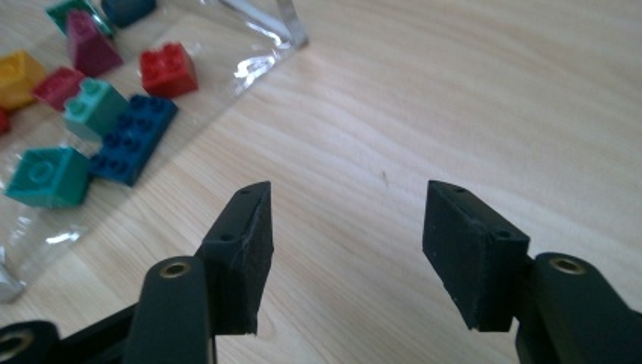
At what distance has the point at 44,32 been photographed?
0.955 ft

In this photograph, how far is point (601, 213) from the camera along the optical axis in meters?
0.16

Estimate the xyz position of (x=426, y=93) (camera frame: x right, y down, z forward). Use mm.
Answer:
(68, -57, 208)

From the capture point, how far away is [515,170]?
0.585 feet

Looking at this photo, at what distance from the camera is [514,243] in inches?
2.73

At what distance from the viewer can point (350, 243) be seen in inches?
6.83

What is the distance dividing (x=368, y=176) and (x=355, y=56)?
0.308 ft

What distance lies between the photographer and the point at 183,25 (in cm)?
26.9

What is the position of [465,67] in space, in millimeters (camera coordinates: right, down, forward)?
(95, -75, 212)

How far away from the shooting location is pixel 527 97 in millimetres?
197

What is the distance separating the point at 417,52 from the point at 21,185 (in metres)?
0.26

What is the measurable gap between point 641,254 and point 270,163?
192 mm

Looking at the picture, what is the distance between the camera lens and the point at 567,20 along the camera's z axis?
21.8 cm

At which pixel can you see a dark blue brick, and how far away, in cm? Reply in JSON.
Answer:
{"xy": [130, 140], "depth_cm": 20.9}

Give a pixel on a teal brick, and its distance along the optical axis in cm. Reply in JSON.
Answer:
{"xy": [49, 178], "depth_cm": 19.9}

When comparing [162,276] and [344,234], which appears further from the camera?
[344,234]

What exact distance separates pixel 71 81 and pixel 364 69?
8.27 inches

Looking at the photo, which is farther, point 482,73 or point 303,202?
point 482,73

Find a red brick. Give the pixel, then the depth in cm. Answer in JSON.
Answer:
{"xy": [167, 72], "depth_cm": 22.1}

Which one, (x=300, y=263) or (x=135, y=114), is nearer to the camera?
(x=300, y=263)
